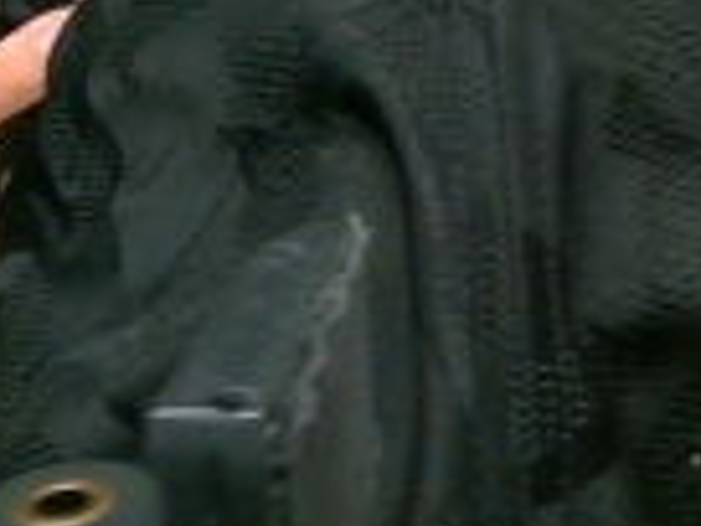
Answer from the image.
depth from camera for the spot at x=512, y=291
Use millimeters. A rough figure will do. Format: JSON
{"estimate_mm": 134}
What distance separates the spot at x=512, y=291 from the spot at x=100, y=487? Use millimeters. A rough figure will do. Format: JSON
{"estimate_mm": 71}
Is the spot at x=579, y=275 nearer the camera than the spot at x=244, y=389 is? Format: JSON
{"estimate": false}
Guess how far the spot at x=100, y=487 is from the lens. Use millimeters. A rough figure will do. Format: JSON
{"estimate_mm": 72}
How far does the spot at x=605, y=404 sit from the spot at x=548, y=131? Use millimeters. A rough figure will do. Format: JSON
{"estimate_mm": 35}
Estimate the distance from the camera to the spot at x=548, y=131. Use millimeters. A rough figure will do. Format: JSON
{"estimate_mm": 137}
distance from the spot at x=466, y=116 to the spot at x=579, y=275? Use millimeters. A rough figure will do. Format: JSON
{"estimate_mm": 24}
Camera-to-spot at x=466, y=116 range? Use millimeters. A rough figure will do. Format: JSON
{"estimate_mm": 139}
